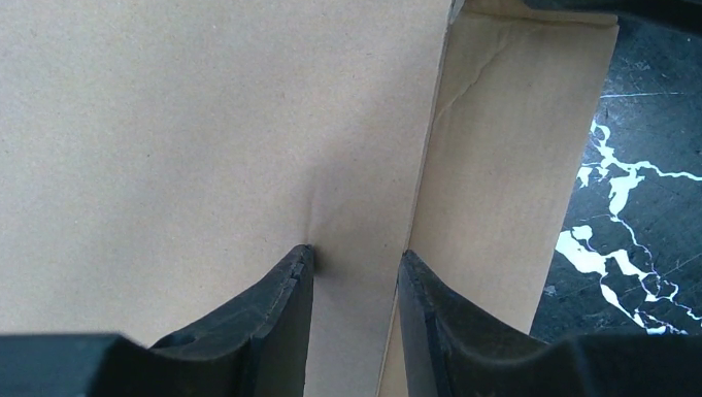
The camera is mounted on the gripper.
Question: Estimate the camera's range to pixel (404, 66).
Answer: about 12.6 cm

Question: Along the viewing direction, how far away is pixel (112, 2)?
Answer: about 13.9 cm

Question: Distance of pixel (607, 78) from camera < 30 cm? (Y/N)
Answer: Y

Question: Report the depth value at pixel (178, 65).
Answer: about 13.9 cm

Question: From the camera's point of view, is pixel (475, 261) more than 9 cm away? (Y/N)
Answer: Y

